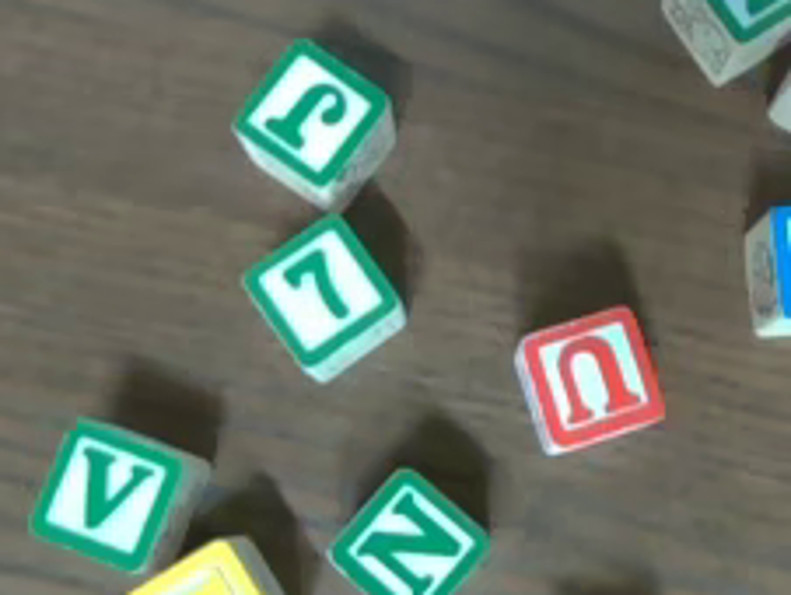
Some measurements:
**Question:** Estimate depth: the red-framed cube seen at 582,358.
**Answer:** Around 28.6 cm.

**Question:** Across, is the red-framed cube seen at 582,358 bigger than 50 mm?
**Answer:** nope

